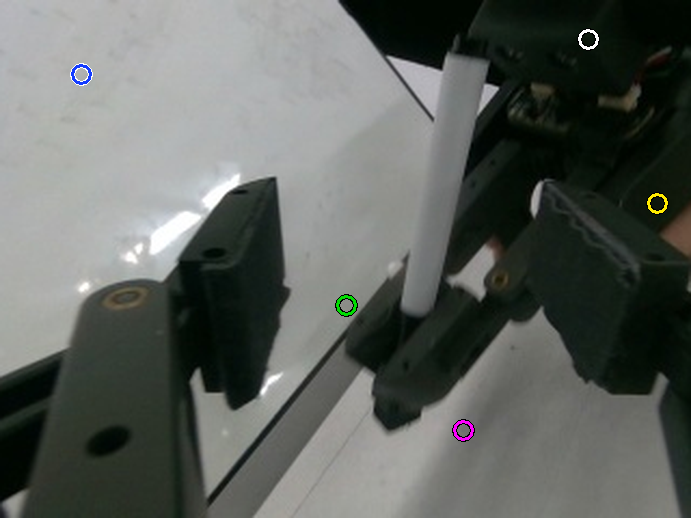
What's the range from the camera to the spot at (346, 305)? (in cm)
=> Roughly 24.5 cm from the viewpoint.
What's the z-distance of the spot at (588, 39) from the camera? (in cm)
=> 11.3 cm, roughly.
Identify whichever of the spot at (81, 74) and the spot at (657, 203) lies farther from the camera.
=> The spot at (81, 74) is the farther one.
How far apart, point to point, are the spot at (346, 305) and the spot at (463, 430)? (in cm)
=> Roughly 8.7 cm in a straight line.
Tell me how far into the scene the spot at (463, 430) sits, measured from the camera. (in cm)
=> Maybe 23.2 cm.
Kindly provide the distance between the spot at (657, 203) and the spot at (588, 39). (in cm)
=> I get 5.2 cm.
